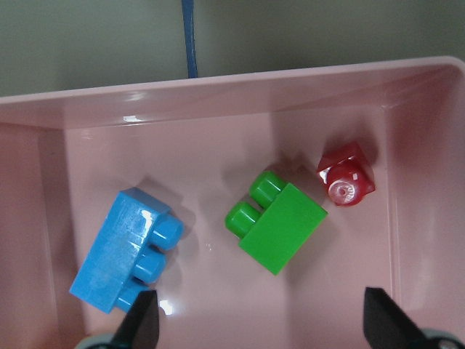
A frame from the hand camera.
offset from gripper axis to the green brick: Right by 2cm and up by 0cm.
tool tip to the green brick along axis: 10cm.
